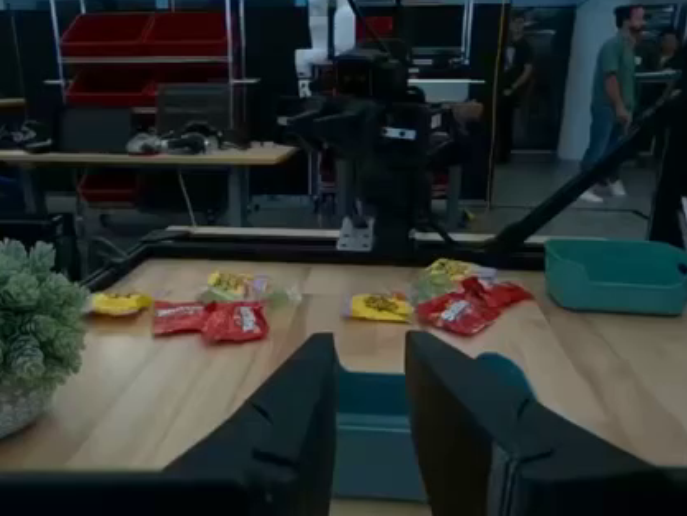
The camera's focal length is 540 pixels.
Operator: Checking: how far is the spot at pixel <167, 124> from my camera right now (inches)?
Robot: about 125.0 in
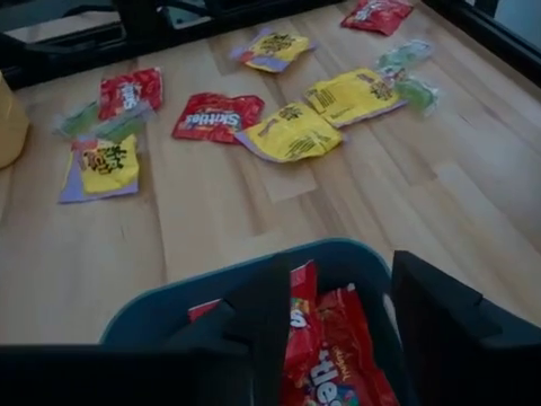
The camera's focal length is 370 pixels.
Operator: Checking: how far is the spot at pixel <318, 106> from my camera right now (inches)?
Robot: about 14.4 in
